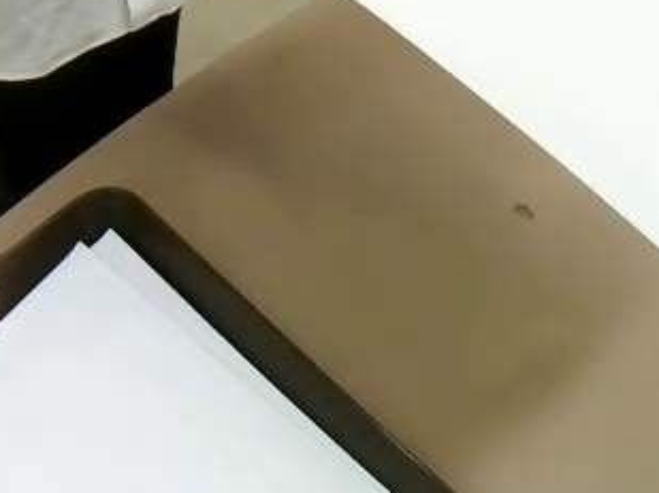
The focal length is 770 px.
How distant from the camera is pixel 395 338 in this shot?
0.487 meters

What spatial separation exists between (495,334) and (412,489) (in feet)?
0.418

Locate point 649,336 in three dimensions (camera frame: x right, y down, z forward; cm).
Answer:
(23.5, 6.1, 52.9)

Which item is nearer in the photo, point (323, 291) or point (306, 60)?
point (323, 291)

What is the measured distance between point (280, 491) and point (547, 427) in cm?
18.2

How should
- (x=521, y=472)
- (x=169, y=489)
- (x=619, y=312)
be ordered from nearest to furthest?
(x=169, y=489) → (x=521, y=472) → (x=619, y=312)

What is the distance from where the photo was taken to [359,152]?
0.550 metres

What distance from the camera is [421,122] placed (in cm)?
57.5

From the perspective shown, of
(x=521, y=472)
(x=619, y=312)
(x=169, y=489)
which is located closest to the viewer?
(x=169, y=489)

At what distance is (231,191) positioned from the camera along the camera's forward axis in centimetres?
51.5

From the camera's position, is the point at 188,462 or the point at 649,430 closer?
the point at 188,462

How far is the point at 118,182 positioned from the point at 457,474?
0.952 feet

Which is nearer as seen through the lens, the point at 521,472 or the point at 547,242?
the point at 521,472

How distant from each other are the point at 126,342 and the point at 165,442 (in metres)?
0.066

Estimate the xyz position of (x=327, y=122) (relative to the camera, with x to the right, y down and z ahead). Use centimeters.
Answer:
(-0.3, -9.1, 55.8)

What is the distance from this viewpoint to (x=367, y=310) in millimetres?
492

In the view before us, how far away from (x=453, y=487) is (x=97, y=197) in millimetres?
285

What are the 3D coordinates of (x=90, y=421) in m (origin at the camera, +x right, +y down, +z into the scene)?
(-0.139, 0.096, 0.422)

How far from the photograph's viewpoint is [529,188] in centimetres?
56.7

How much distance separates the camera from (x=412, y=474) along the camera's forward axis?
0.433 metres

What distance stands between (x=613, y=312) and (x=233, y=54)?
1.121 feet

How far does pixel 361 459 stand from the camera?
1.442ft

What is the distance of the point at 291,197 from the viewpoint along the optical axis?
52.1cm
